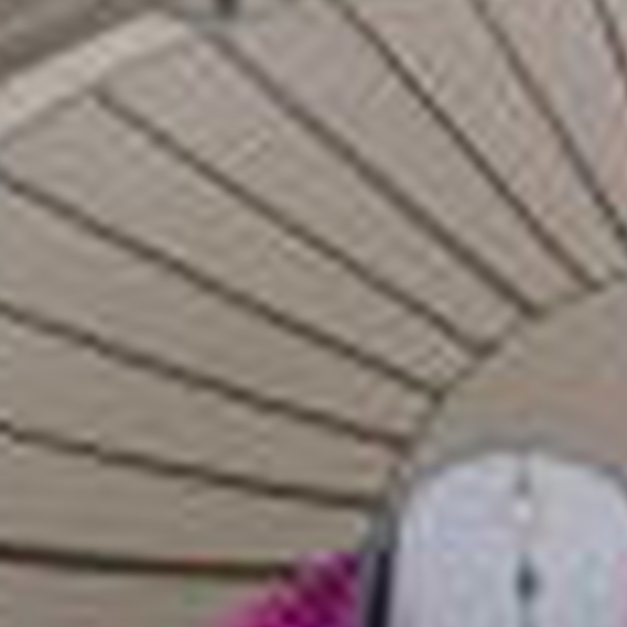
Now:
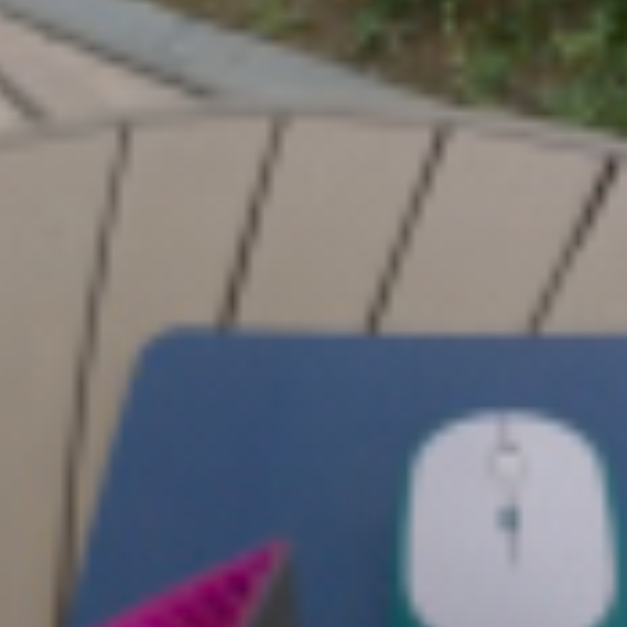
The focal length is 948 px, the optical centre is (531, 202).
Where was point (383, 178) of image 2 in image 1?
out of view
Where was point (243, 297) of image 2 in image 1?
out of view
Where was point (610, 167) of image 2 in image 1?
out of view
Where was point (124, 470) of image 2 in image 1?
out of view
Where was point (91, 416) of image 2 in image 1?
out of view
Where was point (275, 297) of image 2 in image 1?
out of view
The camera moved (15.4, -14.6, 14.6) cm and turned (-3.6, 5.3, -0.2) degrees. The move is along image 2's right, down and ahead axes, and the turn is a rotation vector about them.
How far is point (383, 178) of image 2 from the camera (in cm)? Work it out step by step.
Same point in image 1: out of view, so can't triangulate
Depth by eye ≈ 36.3 cm
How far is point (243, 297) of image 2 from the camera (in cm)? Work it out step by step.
Same point in image 1: out of view, so can't triangulate
Depth by eye ≈ 31.6 cm
